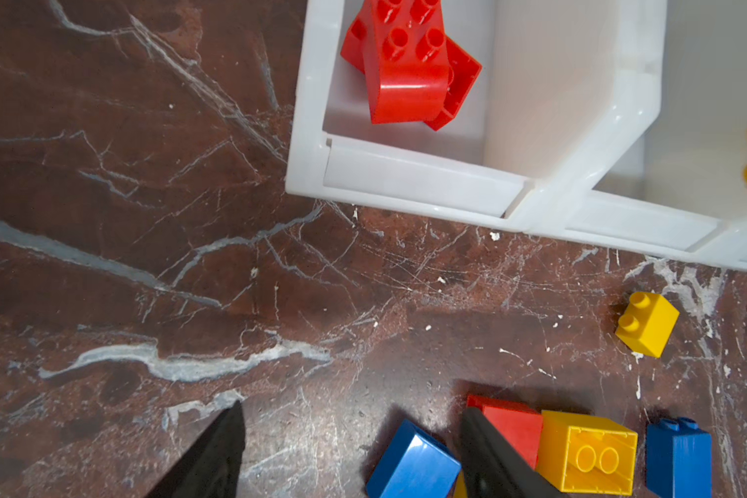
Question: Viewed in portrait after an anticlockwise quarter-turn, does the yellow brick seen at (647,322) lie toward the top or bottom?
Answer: top

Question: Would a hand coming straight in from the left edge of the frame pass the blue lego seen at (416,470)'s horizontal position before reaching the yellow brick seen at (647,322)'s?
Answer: yes

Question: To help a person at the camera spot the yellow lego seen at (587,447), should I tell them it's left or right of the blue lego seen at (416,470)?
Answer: right

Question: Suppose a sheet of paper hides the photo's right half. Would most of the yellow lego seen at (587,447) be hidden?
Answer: yes

